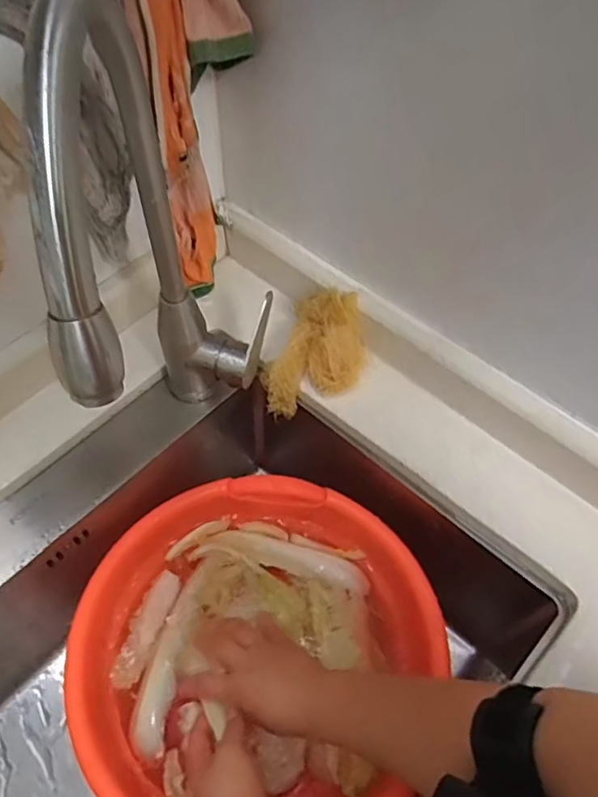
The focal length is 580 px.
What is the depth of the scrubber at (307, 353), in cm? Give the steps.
Edge pixels: (354, 292), (284, 418)
Physical size ~ 13.9 cm
Size in the image = sqrt((354 - 284)**2 + (418 - 292)**2) = 144 px
Distance from the camera = focal length * physical size / size in the image = 580 * 13.9 / 144 = 56.0 cm
